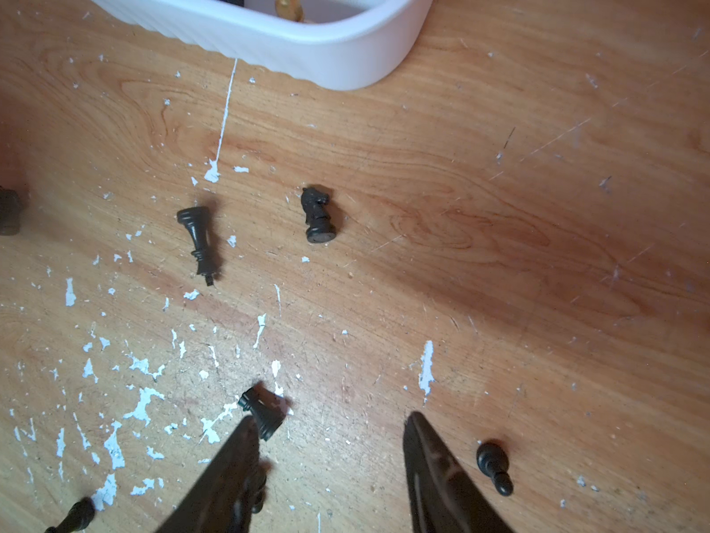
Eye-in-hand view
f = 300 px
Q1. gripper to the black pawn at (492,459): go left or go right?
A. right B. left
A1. A

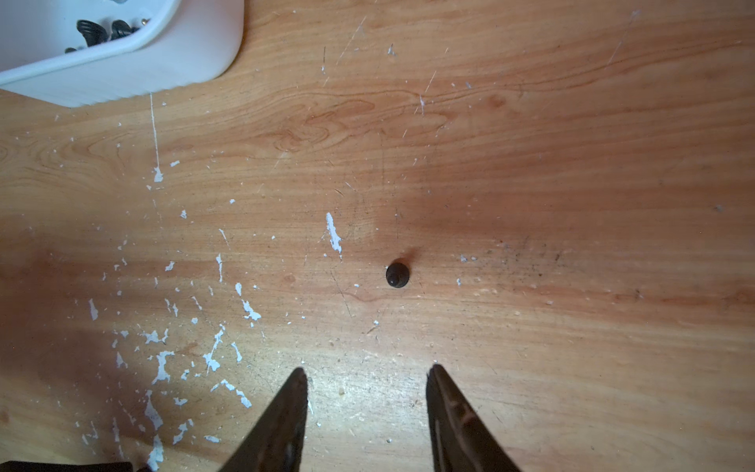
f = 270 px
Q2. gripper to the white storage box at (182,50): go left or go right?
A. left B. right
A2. A

